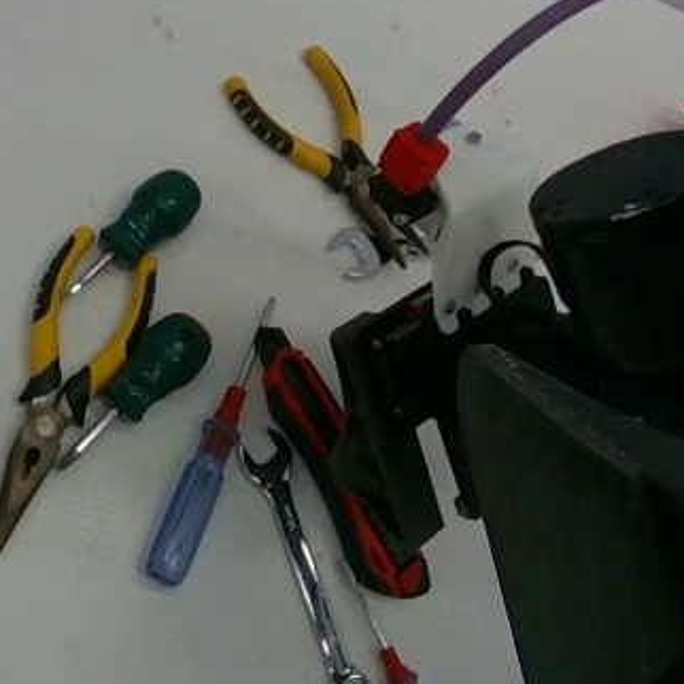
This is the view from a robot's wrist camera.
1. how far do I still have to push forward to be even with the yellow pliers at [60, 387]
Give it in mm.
125 millimeters
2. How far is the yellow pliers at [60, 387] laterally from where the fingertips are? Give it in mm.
79 millimeters to the left
